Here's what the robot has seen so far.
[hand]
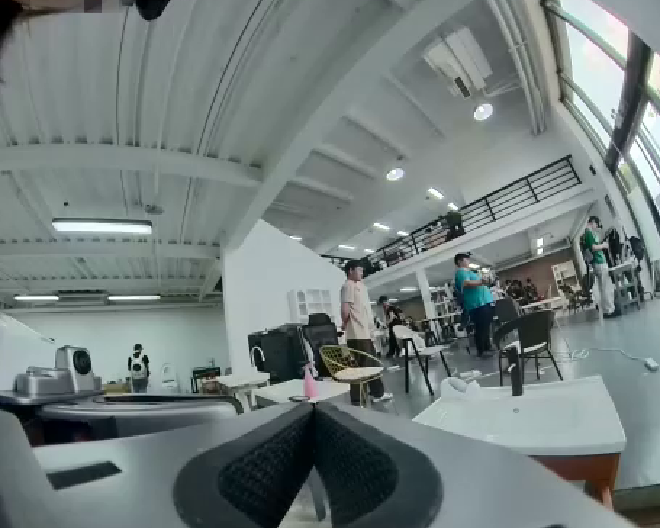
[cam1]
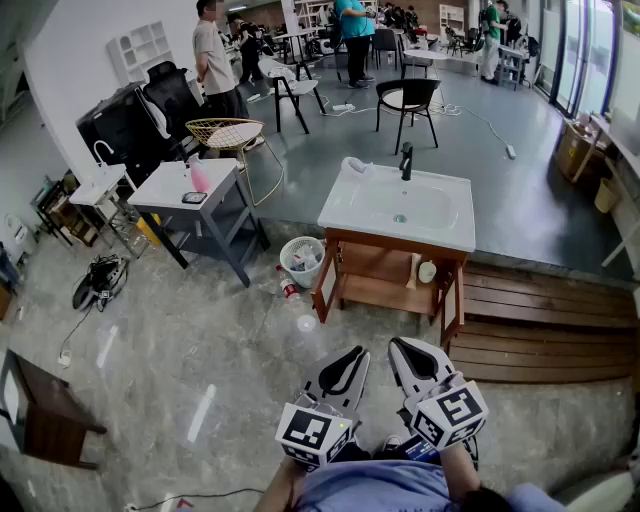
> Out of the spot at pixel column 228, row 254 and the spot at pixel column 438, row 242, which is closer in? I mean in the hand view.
the spot at pixel column 228, row 254
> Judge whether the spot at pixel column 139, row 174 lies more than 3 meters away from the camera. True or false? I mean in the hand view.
false
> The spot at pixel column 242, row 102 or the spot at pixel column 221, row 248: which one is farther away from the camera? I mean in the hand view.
the spot at pixel column 221, row 248
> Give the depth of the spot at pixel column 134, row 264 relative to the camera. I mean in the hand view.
3.37 meters
